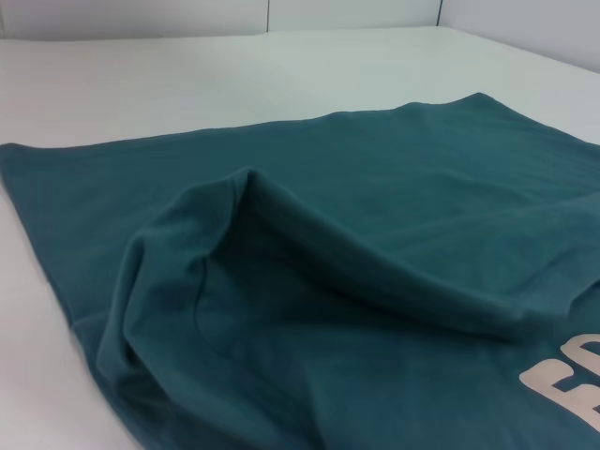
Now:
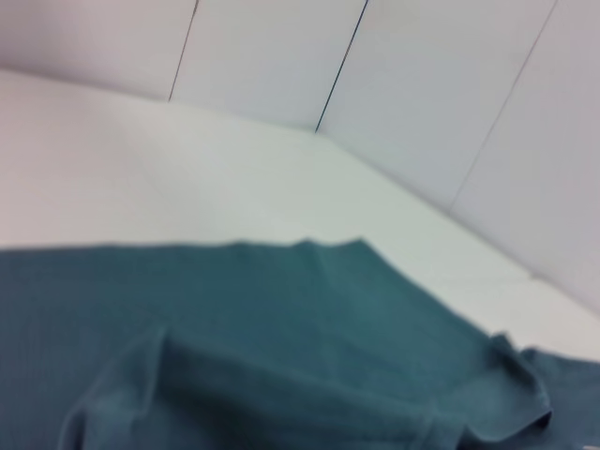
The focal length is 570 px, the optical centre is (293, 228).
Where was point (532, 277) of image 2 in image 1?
out of view
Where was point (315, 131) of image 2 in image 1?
[435, 26]
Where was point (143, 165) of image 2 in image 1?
[247, 99]
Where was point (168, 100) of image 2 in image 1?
[264, 33]
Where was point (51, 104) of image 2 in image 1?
[144, 60]
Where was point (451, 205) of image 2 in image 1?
out of view
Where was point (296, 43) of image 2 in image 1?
out of view
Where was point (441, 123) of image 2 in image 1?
out of view
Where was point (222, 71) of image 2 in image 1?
out of view
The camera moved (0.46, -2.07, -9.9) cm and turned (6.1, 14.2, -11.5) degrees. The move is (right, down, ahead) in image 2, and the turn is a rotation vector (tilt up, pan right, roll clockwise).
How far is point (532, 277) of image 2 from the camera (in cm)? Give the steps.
In image 1: out of view, so can't triangulate
Depth by eye ~ 92.6 cm
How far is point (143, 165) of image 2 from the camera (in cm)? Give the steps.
In image 1: (247, 99)
Lens distortion: small
Without the rotation = (247, 99) rotated by (-6.1, -14.2, 11.5) degrees = (124, 136)
Shift in y = 136 - 165 = -29 px
Pixels from centre = 136 - 228 = -92 px
Depth = (focal length * move down - pixels from centre * move ahead) / shift = (570 * (-2.07) - (-92) * (-9.9)) / (-29) = (-1179.9 - 910.8) / (-29) = -2090.7 / (-29) = 72.1 cm
